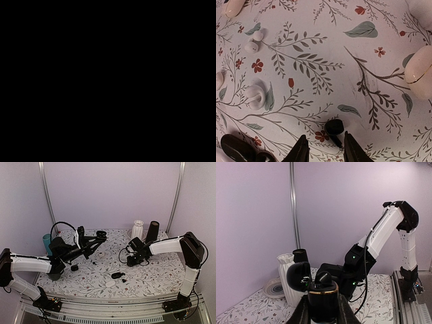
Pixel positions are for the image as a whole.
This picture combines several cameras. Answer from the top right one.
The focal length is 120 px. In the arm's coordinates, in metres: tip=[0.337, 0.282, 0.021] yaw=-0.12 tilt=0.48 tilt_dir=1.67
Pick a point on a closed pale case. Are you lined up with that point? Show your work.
Closed pale case: pixel (419, 72)
Going straight down, the gripper lands at: (327, 133)
Error right in the picture ~ 0.084 m
Error up in the picture ~ 0.056 m
Picture right, in the arm's axes = (cos(yaw), sin(yaw)) = (cos(-0.12), sin(-0.12)) = (0.993, -0.120)
Picture up, in the arm's axes = (-sin(yaw), cos(yaw)) = (0.120, 0.993)
Move = error right * picture right + error up * picture up = 0.084 * (0.993, -0.120) + 0.056 * (0.120, 0.993) = (0.090, 0.046) m
Target = tip + move = (0.337, 0.282) + (0.090, 0.046) = (0.427, 0.328) m
Length of the move = sqrt(0.090**2 + 0.046**2) = 0.101 m
Lined up (within 0.02 m)? 0.101 >= 0.02, so no
